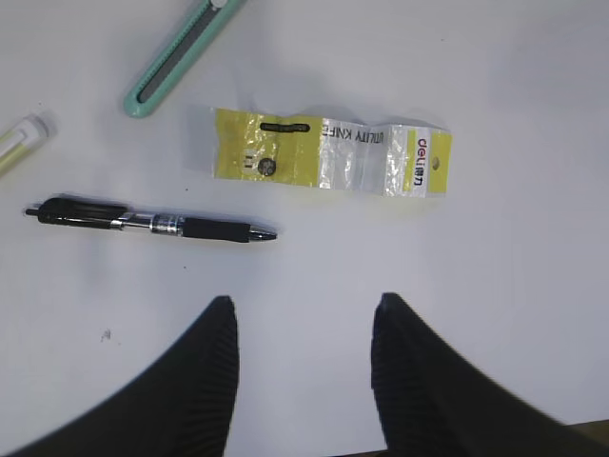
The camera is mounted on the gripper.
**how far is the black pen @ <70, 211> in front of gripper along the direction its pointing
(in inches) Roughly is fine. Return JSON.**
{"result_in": 6}

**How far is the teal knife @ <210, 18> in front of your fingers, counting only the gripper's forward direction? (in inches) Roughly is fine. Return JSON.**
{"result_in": 7}

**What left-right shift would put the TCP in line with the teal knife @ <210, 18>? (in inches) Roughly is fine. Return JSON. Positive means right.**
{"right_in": -2}

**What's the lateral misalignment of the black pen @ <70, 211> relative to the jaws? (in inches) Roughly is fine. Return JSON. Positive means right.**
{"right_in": -5}

